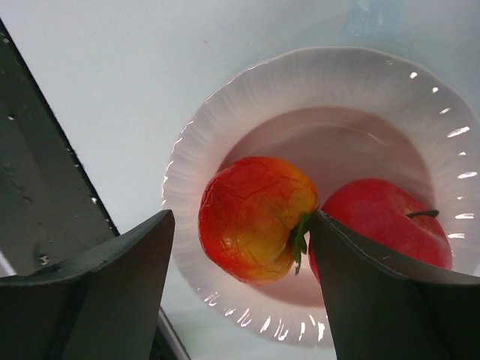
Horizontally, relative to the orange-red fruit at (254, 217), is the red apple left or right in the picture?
right
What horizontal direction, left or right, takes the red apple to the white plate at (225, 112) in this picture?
left
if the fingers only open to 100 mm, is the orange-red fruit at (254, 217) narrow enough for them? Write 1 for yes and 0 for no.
1
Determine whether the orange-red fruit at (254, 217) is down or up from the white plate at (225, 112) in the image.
down
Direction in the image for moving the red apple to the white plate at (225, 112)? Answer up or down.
up
